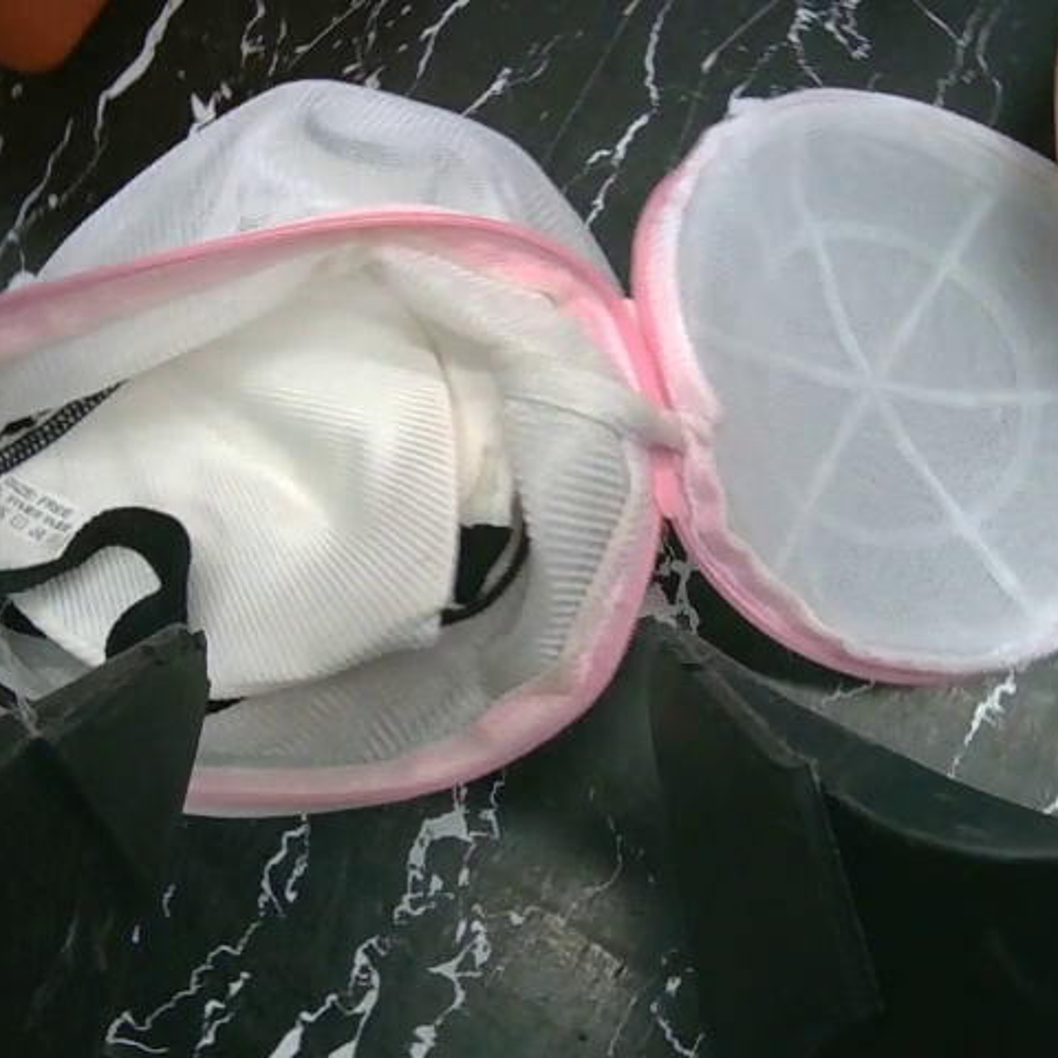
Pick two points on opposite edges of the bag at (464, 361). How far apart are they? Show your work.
True span ≈ 15.2 cm
Endpoints: (407, 99), (547, 736)
Span in the image = √((547 - 407)² + (736 - 99)²) = 652 px
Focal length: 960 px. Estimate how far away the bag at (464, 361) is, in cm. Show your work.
Depth = focal length × true span / span in the image = 960 × 15.2 / 652 = 22.4 cm
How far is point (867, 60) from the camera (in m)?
0.287
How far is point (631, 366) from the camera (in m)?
0.198
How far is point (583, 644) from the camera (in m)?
0.189
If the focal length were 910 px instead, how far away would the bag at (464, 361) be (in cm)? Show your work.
Depth = focal length × true span / span in the image = 910 × 15.2 / 652 = 21.2 cm
